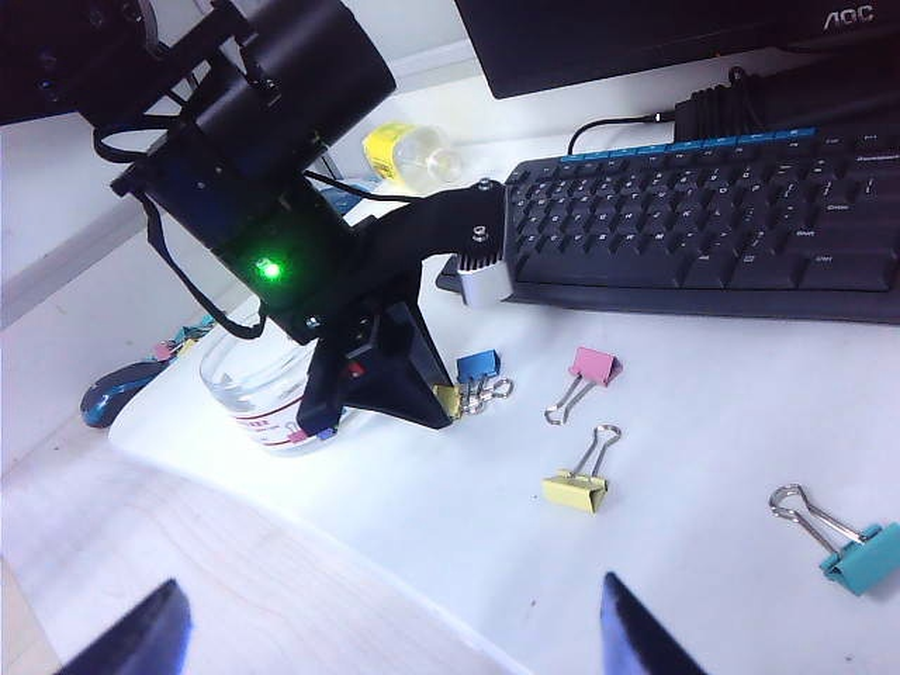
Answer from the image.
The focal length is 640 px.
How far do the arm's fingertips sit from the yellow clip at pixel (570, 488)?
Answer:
20.2 cm.
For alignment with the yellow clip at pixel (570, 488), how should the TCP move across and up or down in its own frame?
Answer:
5.6 cm right, then 12.6 cm down.
